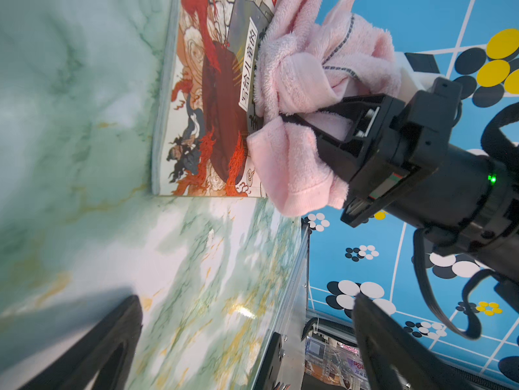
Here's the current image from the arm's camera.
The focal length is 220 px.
Does the distance from the fingertips to the book near (x=207, y=119), in a straight line, come to at most 4.6 inches?

yes

Across the image, toward the fluffy pink cloth near (x=319, y=64), which way does the book near (x=207, y=119) need to go? Left or right?

right

